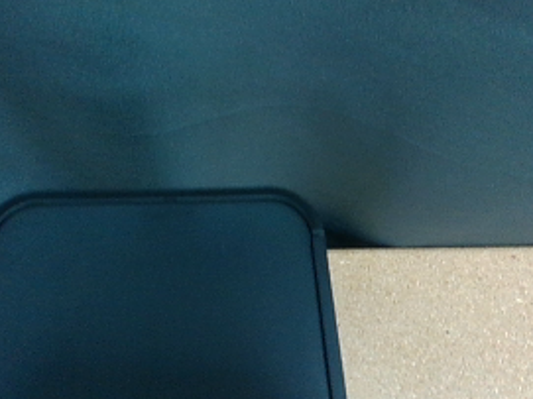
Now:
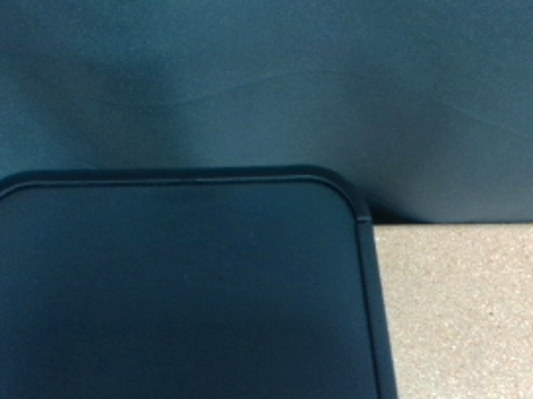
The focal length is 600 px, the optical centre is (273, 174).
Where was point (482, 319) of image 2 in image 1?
[439, 337]
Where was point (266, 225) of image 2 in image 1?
[236, 235]
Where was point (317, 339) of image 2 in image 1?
[278, 330]
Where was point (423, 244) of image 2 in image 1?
[385, 267]
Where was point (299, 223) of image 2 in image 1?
[264, 234]
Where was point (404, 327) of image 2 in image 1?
[367, 345]
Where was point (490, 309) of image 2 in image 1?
[447, 328]
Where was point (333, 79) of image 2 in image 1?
[298, 113]
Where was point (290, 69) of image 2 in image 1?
[259, 104]
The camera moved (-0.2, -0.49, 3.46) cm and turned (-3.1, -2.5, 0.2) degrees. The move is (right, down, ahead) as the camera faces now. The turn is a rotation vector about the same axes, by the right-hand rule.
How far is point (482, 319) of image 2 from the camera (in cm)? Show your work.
In image 1: (439, 337)
Lens distortion: small
Without the rotation = (439, 337) rotated by (3.1, 2.5, -0.2) degrees = (466, 304)
Shift in x = 466 - 482 = -16 px
Pixels from centre = 466 - 273 = 193 px
Depth = (focal length * move right - pixels from centre * move ahead) / shift = (600 * (-0.2) - 193 * 3.46) / (-16) = (-120 - 667.78) / (-16) = -787.78 / (-16) = 49.2 cm
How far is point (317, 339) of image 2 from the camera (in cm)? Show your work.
In image 1: (278, 330)
Lens distortion: small
Without the rotation = (278, 330) rotated by (3.1, 2.5, -0.2) degrees = (304, 296)
Shift in y = 296 - 339 = -43 px
Pixels from centre = 296 - 174 = 122 px
Depth = (focal length * move down - pixels from centre * move ahead) / shift = (600 * (-0.49) - 122 * 3.46) / (-43) = (-294 - 422.12) / (-43) = -716.12 / (-43) = 16.7 cm
